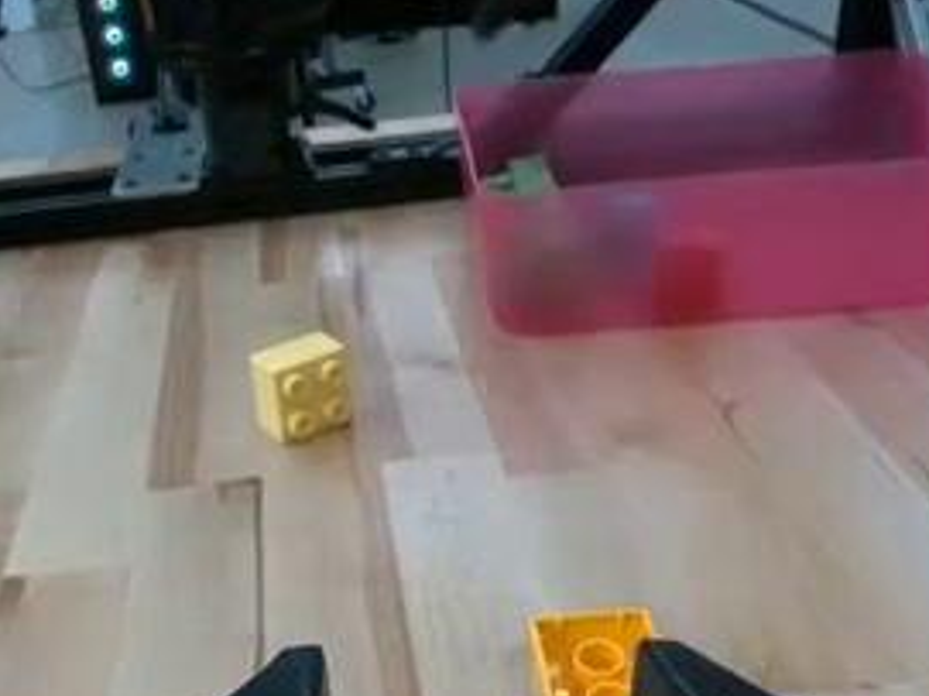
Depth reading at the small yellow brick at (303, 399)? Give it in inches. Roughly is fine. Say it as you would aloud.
seventeen inches
